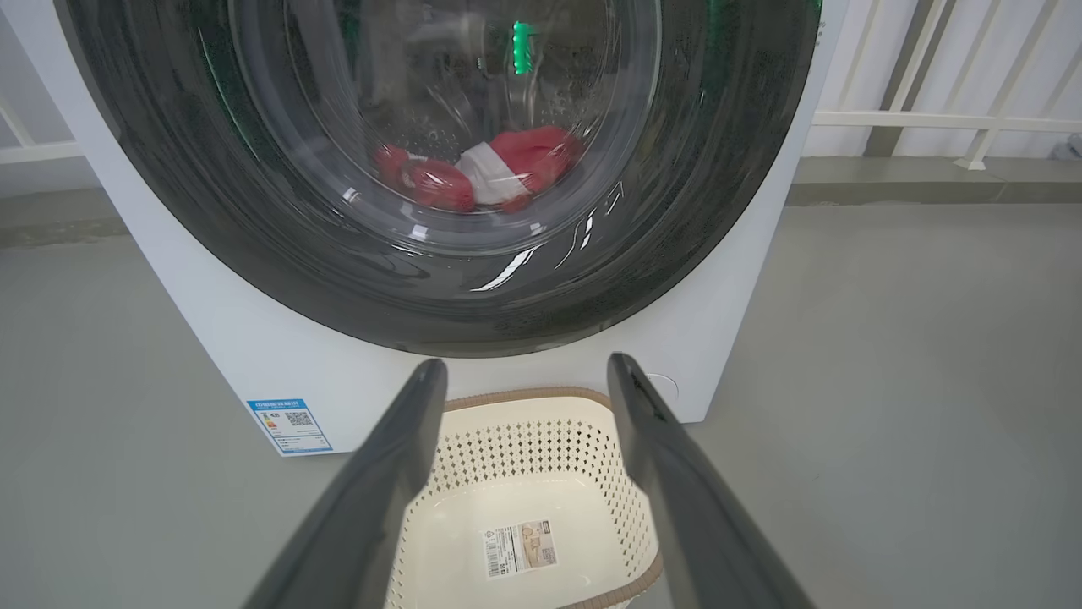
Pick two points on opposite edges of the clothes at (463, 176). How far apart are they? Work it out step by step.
True size ≈ 18.7 cm
Edge pixels: (391, 185), (573, 163)
Apparent size = √((573 - 391)² + (185 - 163)²) = 183 px
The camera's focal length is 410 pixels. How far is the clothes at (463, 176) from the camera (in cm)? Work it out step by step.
Depth = focal length × true size / apparent size = 410 × 18.7 / 183 = 41.9 cm
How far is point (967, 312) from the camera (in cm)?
77.5
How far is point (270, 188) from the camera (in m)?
0.318
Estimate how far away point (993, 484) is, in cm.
49.8
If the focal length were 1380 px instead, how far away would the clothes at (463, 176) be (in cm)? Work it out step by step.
Depth = focal length × true size / apparent size = 1380 × 18.7 / 183 = 141.0 cm
